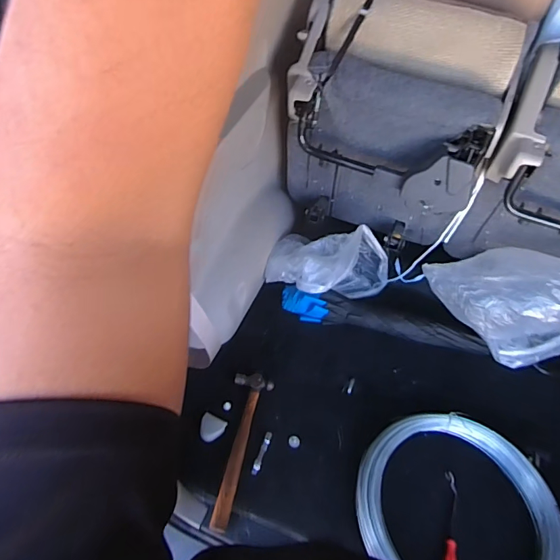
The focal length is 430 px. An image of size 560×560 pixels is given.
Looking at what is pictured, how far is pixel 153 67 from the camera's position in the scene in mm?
144

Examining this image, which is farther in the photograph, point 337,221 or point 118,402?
point 337,221

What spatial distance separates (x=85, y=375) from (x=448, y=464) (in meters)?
1.029

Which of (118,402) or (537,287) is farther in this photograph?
(537,287)

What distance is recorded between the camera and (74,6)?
13.4 centimetres

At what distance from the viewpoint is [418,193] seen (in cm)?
98.3

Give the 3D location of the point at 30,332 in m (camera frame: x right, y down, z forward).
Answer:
(-0.087, 0.018, 0.151)

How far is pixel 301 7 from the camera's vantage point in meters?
1.084

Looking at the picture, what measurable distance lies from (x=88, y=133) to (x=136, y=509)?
0.460 feet

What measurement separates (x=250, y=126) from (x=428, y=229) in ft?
1.987

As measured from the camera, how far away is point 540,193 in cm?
100.5

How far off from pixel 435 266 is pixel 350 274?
0.233 m

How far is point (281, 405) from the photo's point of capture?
1.057 metres

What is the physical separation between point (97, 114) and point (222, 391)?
3.190ft

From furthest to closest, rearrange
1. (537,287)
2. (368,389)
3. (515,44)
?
(368,389)
(537,287)
(515,44)

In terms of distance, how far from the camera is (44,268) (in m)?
0.155

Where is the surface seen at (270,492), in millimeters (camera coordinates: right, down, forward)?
(-20, 463, 948)

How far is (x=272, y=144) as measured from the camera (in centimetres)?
121.8

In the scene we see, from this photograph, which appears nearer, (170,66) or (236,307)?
(170,66)

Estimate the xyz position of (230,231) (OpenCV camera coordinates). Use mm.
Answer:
(-125, -121, 1091)

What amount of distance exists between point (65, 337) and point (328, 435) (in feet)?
3.154

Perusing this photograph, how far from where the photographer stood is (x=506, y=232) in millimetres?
1164

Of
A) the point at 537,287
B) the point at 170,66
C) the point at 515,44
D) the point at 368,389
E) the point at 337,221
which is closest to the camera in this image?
the point at 170,66
